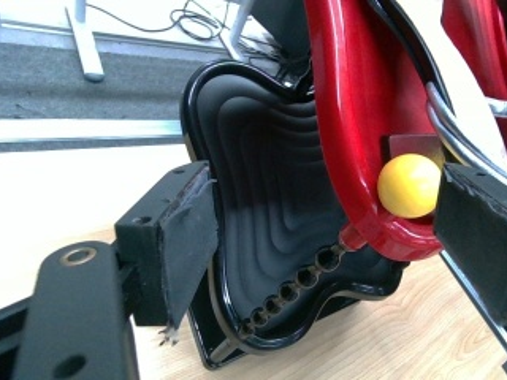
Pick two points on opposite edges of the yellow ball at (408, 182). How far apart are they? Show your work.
Physical size ~ 3.0 cm
Opposite edges: (403, 215), (413, 154)
Apparent size = sqrt((413 - 403)**2 + (215 - 154)**2) = 62 px
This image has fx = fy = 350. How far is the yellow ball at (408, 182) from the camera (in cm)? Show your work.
Depth = focal length * physical size / apparent size = 350 * 3.0 / 62 = 16.9 cm
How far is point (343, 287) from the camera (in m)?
0.409
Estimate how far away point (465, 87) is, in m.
0.188
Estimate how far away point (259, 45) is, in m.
2.132
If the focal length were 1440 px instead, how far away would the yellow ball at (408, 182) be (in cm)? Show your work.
Depth = focal length * physical size / apparent size = 1440 * 3.0 / 62 = 69.7 cm
